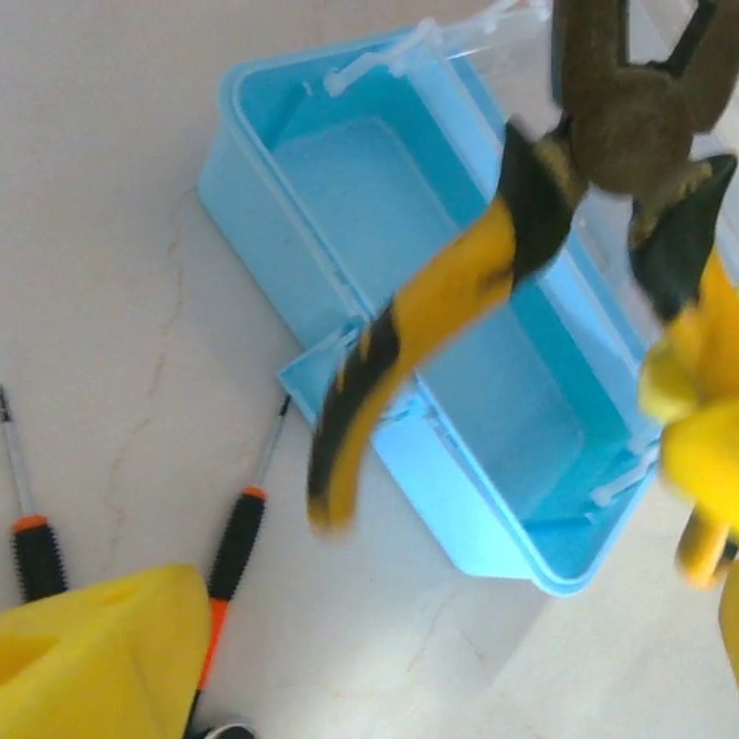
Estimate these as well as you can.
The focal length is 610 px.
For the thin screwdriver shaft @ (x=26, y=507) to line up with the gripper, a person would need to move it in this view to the right.
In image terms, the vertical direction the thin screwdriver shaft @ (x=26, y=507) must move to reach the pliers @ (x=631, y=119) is up.
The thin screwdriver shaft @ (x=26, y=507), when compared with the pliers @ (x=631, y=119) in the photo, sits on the left.
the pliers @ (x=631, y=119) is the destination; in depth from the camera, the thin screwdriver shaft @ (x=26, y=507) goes closer
